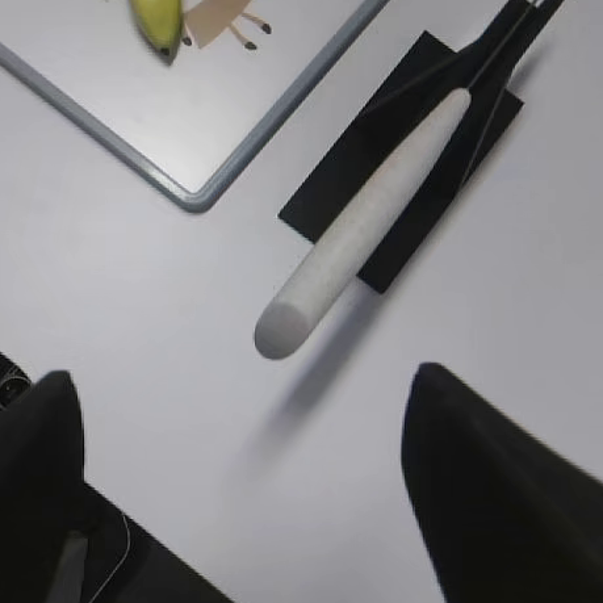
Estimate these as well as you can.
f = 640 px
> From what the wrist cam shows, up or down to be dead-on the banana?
Up
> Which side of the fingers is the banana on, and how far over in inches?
Left 1.8 inches
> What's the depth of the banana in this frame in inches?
About 14.3 inches
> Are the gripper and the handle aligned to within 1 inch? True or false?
False
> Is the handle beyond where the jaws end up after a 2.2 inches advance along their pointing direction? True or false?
True
